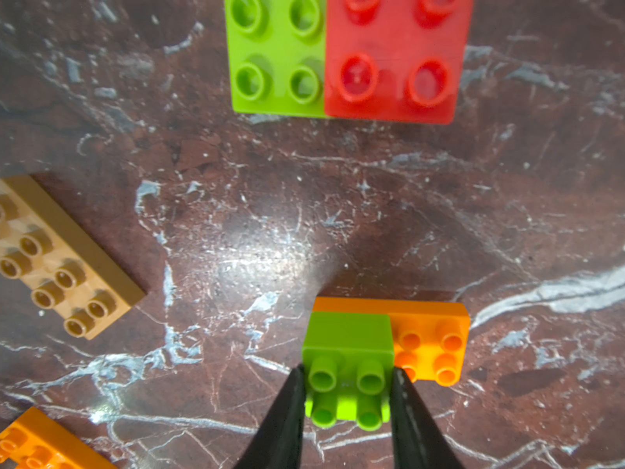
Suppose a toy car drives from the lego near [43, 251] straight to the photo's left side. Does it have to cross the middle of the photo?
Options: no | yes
no
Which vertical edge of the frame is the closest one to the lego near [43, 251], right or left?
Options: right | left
left
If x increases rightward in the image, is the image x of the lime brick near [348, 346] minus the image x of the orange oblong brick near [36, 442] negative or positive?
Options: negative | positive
positive
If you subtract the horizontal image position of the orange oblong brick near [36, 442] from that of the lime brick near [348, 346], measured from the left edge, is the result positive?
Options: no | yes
yes
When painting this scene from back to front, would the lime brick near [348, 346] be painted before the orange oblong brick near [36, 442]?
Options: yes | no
no
